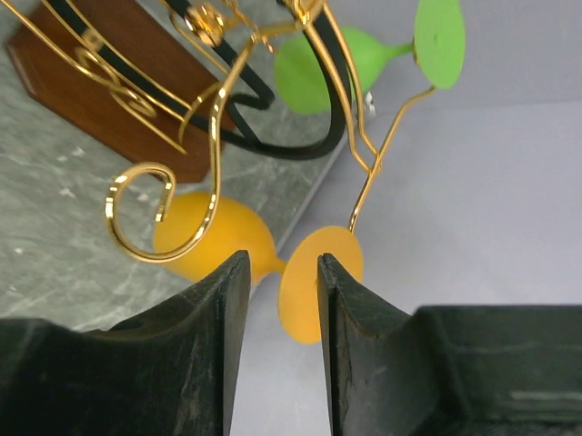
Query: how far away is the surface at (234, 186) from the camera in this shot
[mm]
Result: about 472 millimeters
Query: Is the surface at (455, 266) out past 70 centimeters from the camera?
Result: no
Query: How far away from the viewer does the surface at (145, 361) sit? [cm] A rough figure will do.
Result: about 5 centimeters
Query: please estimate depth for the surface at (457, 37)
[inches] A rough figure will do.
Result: about 11 inches
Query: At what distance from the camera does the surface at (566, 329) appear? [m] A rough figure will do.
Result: about 0.03 meters
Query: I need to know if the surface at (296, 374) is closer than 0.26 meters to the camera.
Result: no
